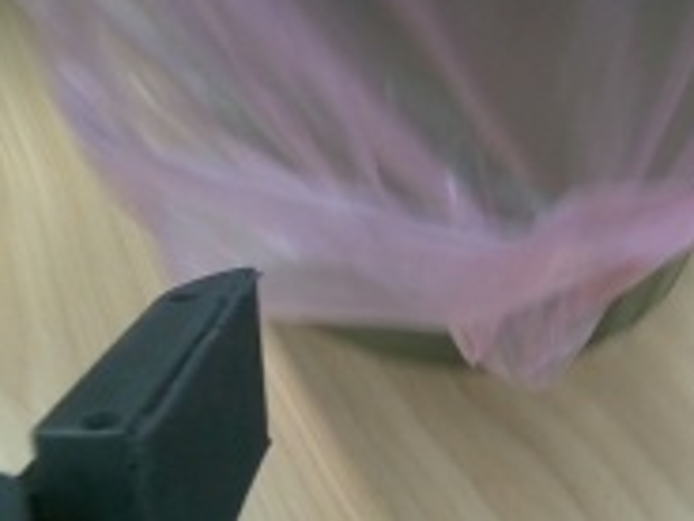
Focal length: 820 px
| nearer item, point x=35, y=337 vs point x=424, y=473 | point x=424, y=473 |
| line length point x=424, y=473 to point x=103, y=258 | 12.5 cm |
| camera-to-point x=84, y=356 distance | 24.5 cm |
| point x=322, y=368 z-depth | 24.0 cm |
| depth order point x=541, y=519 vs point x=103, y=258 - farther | point x=103, y=258 |
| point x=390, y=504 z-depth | 21.2 cm |
